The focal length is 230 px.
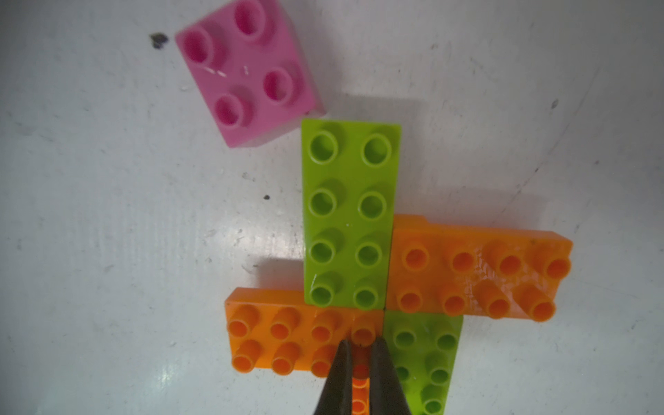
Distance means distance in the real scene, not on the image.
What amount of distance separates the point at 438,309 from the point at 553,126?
82 mm

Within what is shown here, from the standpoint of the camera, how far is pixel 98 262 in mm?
111

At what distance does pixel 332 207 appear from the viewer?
3.09 inches

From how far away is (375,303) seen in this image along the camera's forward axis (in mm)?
86

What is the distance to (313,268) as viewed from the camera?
0.09m

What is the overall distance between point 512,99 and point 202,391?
0.20m

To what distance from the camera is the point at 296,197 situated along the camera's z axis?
9.7cm

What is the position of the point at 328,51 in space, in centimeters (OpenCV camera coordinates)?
(-0.3, -5.6, 8.8)

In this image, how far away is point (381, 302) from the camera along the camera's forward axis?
90 mm

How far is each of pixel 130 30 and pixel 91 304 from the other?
121 mm

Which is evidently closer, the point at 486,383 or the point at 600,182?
the point at 600,182

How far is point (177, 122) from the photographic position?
0.299ft

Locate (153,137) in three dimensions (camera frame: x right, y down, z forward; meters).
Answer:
(-0.074, -0.028, 0.093)

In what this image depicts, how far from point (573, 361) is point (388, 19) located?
0.576ft

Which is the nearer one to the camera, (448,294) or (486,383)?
(448,294)

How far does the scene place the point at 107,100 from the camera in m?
0.09
